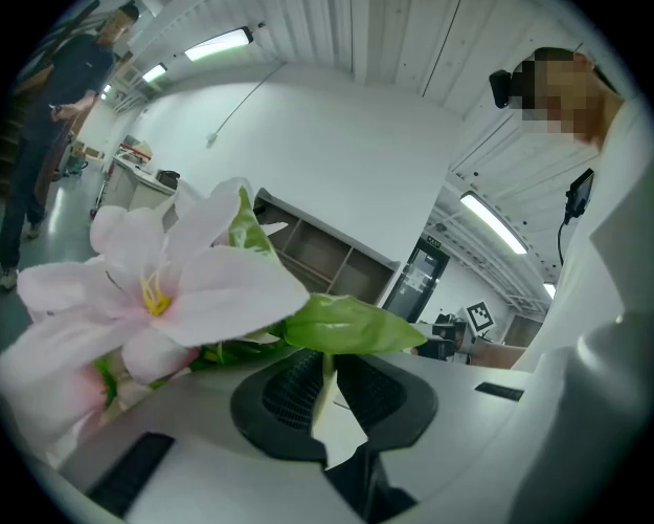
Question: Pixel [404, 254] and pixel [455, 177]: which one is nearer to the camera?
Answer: Pixel [404, 254].

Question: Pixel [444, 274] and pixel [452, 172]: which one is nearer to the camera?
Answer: Pixel [452, 172].

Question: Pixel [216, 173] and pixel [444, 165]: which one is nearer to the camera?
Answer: Pixel [444, 165].

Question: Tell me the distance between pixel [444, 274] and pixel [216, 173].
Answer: Around 4418 millimeters.

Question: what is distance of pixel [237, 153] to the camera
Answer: Around 1057 millimeters.

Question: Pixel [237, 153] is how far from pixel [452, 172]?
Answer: Around 2373 millimeters.

